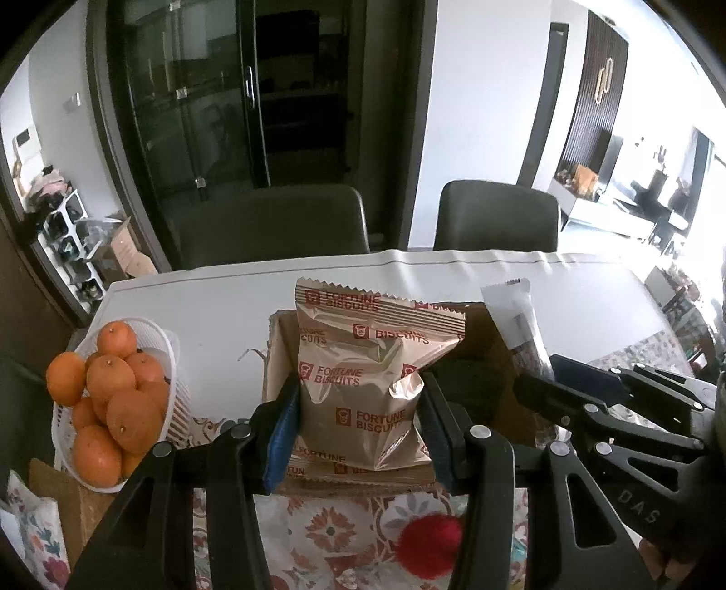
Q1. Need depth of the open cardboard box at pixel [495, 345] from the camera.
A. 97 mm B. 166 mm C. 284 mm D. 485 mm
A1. C

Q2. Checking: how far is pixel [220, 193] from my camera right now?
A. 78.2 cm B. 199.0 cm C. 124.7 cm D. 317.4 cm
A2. C

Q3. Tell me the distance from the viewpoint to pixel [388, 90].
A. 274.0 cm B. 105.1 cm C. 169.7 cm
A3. B

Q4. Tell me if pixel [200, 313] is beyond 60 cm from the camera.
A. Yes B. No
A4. B

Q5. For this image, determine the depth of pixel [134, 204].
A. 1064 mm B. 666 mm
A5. A

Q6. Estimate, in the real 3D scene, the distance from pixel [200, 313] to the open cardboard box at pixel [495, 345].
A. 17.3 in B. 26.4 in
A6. A

